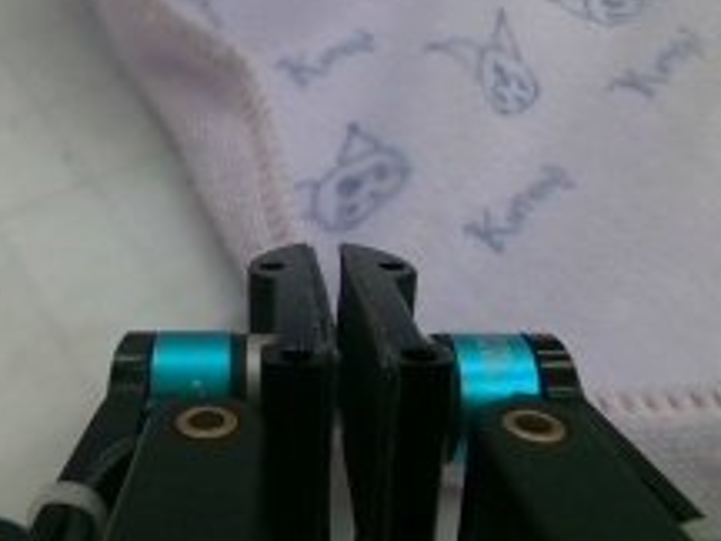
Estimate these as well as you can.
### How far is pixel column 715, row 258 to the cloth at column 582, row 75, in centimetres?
Approximately 5.8 centimetres.

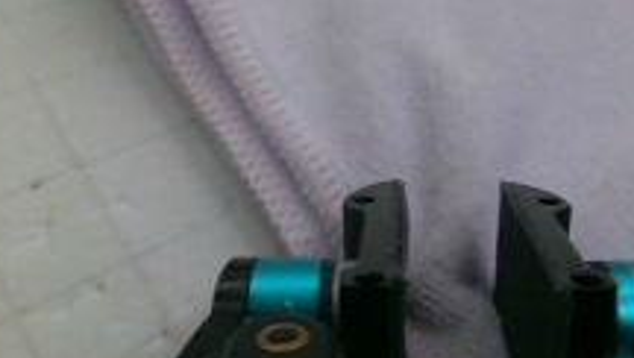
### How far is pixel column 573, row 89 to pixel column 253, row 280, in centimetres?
Approximately 9.5 centimetres.

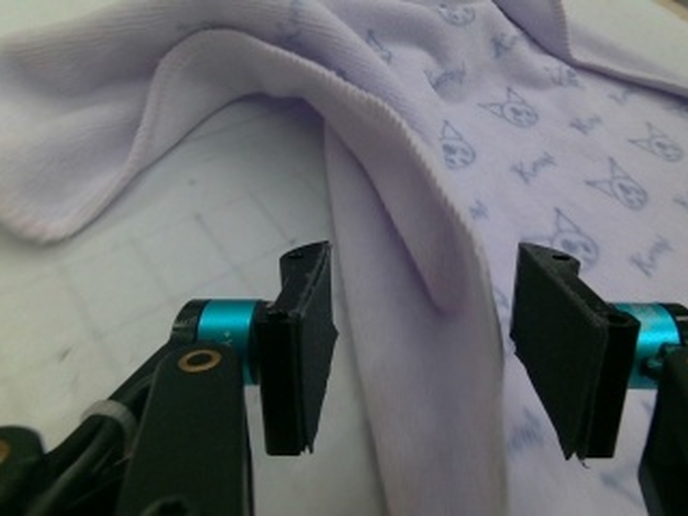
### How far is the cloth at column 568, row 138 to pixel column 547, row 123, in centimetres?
Approximately 1.3 centimetres.

